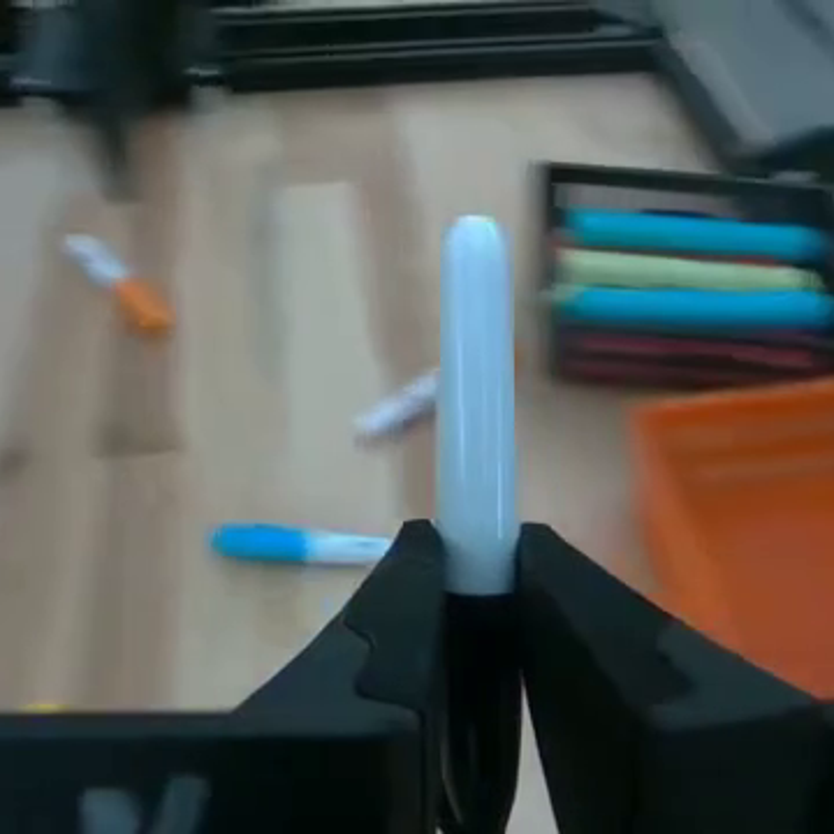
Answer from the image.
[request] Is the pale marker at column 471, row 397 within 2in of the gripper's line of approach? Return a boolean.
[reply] true
